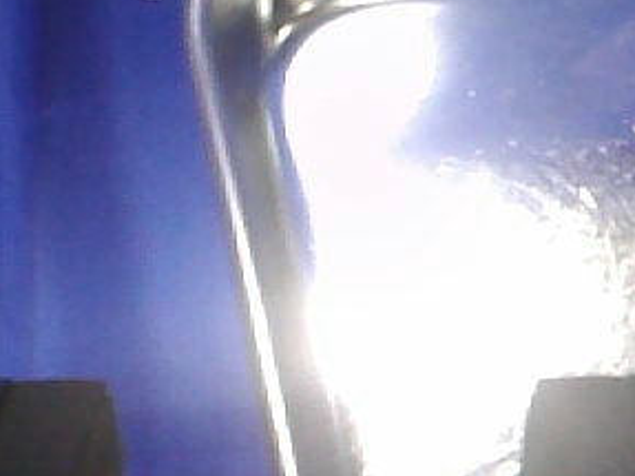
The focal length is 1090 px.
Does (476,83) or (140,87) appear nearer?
(476,83)

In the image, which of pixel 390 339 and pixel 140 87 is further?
pixel 140 87

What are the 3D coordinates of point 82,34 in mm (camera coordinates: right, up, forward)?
(-180, 155, 824)

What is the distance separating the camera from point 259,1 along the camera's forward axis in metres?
0.172

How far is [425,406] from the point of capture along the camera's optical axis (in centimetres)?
16.6

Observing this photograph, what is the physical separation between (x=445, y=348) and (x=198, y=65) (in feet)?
0.188

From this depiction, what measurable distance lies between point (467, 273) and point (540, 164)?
0.024 meters

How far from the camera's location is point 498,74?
0.600 feet

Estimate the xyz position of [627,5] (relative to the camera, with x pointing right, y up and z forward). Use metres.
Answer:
(0.053, 0.040, 0.186)

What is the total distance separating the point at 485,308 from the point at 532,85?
0.129ft

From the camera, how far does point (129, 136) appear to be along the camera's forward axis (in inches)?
30.63

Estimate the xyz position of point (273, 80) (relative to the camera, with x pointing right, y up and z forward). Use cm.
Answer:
(-0.7, 2.6, 17.6)

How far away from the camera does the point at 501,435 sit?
0.165m

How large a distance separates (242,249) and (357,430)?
3.1 centimetres

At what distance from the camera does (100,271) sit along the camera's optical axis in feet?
2.414

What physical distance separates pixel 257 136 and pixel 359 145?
0.057 feet

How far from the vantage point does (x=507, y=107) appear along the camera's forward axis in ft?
0.598

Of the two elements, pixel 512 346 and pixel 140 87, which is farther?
pixel 140 87

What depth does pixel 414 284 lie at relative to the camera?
173mm

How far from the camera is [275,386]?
0.505ft
